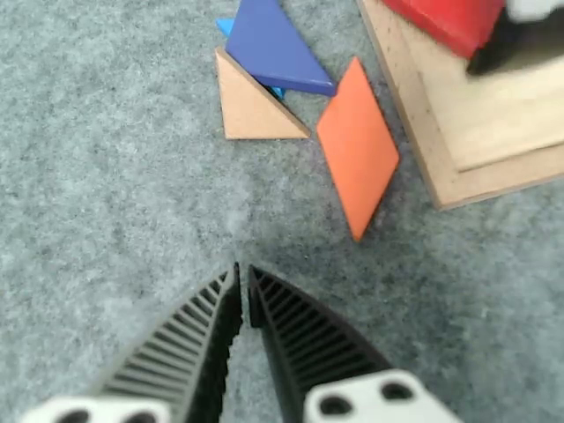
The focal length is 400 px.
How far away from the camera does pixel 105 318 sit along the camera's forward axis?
14.5 cm

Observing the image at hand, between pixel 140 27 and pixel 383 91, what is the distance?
0.352 feet

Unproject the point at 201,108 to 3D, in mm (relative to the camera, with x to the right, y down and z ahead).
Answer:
(-29, -40, 162)

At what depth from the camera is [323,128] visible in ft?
0.493

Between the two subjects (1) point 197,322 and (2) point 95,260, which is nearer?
(1) point 197,322

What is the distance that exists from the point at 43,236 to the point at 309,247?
102 millimetres

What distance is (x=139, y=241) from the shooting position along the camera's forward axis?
149mm

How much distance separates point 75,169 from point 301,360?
123mm

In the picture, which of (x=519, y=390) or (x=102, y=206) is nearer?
(x=519, y=390)

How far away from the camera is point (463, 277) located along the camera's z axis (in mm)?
132

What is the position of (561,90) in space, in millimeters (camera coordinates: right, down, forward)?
(98, -40, 136)

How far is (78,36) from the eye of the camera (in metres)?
0.177

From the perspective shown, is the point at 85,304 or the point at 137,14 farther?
the point at 137,14

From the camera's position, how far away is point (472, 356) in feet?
0.416

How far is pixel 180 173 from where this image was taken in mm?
155

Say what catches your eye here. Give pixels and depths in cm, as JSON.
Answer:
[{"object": "dark blue triangle", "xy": [274, 45], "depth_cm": 15.6}, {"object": "tan triangle", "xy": [251, 109], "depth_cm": 14.7}, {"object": "orange parallelogram", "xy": [357, 154], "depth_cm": 14.1}]

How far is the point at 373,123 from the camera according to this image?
0.464 ft
